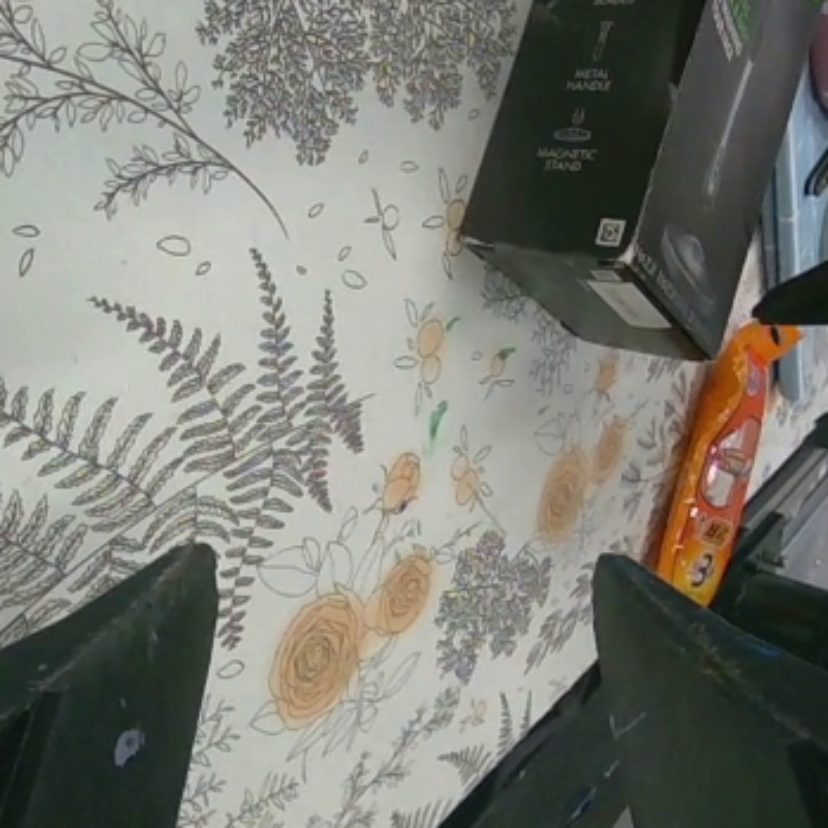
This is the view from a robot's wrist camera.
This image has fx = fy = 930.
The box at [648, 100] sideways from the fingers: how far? 6.5cm to the right
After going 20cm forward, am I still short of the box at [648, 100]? no
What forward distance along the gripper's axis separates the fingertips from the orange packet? 24.3cm
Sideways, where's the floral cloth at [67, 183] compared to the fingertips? 6.2cm to the left
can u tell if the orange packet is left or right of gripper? right
